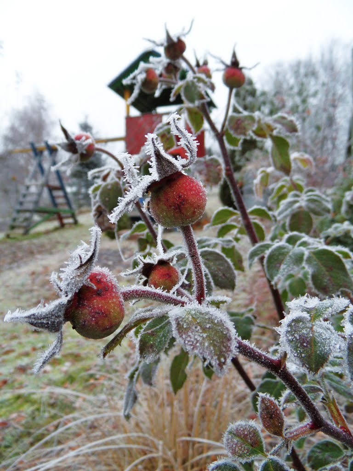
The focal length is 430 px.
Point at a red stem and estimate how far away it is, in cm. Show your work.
Location: (195, 262)
Opposite edges: (186, 226), (202, 302)
Size in the image = sqrt((202 - 186)^2 + (302 - 226)^2) = 78 px
Actual size: about 2.2 cm
Depth = focal length * actual size / size in the image = 430 * 2.2 / 78 = 12.1 cm
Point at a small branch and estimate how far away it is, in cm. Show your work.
Location: (240, 204)
Opposite edges: (204, 103), (281, 318)
Size in the image = sqrt((281 - 204)^2 + (318 - 103)^2) = 228 px
Actual size: about 12.5 cm
Depth = focal length * actual size / size in the image = 430 * 12.5 / 228 = 23.6 cm
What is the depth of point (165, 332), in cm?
12.2
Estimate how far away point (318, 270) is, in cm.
18.5
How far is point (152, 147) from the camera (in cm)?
10.8
